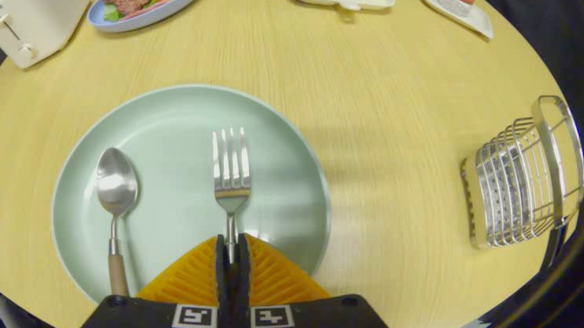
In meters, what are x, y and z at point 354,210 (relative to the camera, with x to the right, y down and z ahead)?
(0.048, 0.041, 0.185)

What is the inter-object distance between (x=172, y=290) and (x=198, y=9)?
38.8cm

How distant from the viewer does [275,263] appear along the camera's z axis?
0.118 m

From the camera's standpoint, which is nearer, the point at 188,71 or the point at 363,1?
the point at 188,71

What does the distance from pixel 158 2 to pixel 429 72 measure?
1.326 ft

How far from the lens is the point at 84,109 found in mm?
206

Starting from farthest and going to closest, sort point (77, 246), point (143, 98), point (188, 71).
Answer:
point (188, 71) > point (143, 98) > point (77, 246)

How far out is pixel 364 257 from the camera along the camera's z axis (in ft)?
0.559

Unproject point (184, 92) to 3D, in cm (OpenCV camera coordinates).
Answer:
(-9.0, -6.9, 19.2)

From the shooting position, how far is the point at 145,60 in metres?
0.240

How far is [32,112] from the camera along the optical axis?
0.647 ft

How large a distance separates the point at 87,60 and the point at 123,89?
124mm

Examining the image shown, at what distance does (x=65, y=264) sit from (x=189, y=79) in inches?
9.14

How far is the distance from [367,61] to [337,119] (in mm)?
100

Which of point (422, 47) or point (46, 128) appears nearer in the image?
point (46, 128)

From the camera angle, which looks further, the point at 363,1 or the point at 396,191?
the point at 363,1

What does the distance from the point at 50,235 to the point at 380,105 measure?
34.0cm

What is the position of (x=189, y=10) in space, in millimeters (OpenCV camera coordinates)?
(-141, -258, 285)

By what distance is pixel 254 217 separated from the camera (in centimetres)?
17.2

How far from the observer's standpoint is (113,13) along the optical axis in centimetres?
25.8

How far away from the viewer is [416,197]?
190 millimetres

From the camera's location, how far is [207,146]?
0.191m

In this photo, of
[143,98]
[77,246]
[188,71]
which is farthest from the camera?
[188,71]
